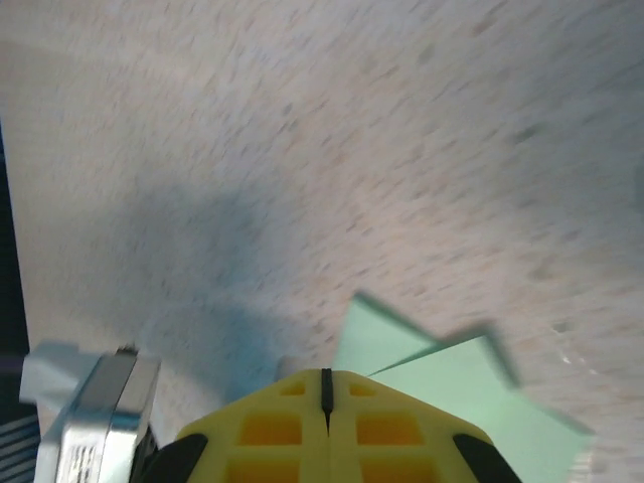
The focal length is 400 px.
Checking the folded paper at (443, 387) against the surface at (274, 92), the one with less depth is the folded paper at (443, 387).
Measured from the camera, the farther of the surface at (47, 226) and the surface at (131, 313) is the surface at (47, 226).
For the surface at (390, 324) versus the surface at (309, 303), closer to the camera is the surface at (390, 324).
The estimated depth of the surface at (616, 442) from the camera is 11.5cm.
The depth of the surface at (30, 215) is 52.0cm.
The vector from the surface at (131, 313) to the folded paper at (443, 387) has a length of 27.9cm.
